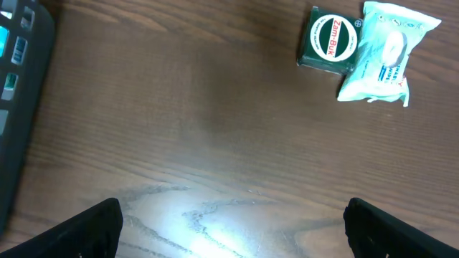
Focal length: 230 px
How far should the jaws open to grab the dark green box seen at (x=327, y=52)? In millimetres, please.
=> Approximately 62 millimetres.
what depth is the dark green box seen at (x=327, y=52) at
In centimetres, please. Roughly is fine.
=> Approximately 27 centimetres.
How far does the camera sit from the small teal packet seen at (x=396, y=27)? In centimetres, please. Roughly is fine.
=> Approximately 26 centimetres.
